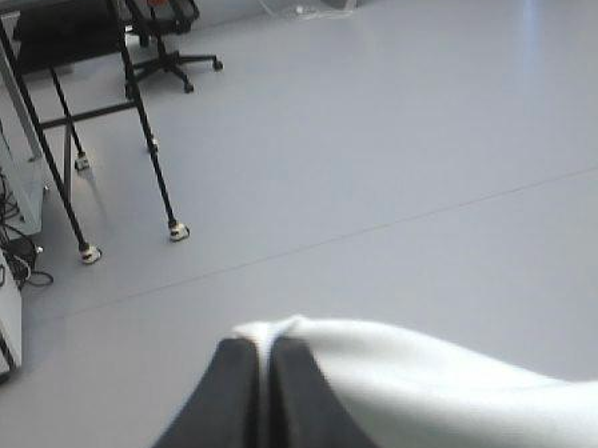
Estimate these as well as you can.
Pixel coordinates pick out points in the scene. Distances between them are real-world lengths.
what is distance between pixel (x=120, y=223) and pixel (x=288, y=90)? Roughly 1.51 m.
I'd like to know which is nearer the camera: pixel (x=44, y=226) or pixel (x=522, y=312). Pixel (x=522, y=312).
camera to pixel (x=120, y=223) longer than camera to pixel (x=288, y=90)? No.
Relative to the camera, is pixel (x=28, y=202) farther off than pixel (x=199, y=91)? No.
